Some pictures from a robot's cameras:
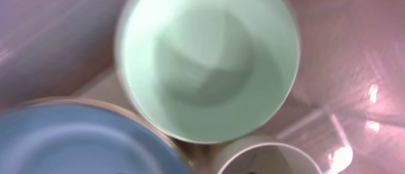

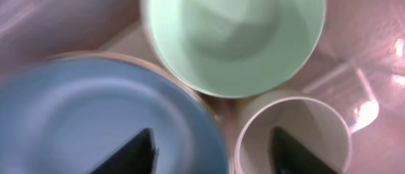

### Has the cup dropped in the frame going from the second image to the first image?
Yes

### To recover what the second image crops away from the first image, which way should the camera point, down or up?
Up

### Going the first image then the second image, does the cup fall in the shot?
No

